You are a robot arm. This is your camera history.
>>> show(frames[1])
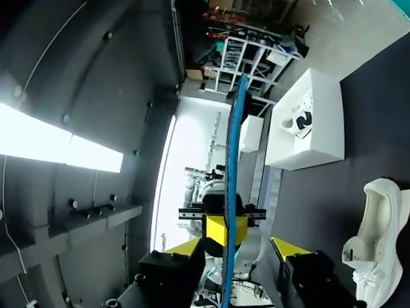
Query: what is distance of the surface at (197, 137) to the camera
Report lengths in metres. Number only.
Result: 4.98
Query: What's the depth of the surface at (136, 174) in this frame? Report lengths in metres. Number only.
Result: 4.83
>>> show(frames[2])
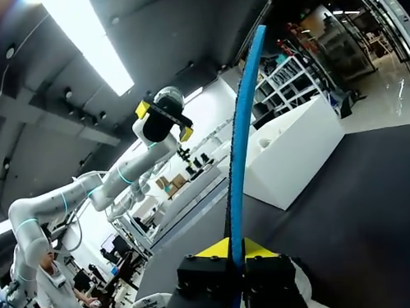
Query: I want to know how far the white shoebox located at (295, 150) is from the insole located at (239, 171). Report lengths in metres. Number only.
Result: 0.33
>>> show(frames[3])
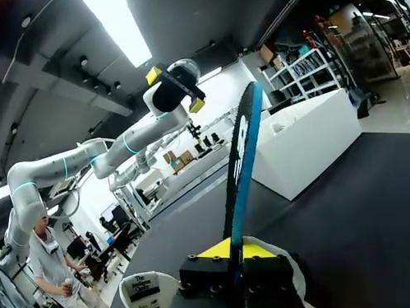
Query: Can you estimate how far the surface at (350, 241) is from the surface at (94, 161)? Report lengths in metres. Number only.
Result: 0.84
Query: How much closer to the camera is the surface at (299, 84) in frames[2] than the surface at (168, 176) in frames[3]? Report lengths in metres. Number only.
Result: 1.14
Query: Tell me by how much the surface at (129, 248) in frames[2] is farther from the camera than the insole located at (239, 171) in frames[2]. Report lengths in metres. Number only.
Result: 1.90
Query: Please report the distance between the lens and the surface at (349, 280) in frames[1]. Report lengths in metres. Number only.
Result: 0.23
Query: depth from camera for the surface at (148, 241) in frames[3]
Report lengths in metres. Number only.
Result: 0.76
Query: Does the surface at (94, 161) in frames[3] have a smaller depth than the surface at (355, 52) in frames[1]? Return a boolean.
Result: true
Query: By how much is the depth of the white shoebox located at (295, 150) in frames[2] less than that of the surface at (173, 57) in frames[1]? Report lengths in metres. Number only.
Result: 3.64
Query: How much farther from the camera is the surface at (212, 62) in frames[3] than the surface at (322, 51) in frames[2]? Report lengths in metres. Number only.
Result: 2.21
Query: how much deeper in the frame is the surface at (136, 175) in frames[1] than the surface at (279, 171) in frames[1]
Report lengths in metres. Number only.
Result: 3.92
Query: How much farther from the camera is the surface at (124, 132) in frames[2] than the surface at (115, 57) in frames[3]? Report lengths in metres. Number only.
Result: 2.01
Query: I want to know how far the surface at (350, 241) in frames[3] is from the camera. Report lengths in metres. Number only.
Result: 0.14
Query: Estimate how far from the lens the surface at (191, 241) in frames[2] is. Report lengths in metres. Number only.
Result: 0.63
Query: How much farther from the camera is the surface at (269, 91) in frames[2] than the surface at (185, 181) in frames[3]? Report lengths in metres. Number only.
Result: 2.87
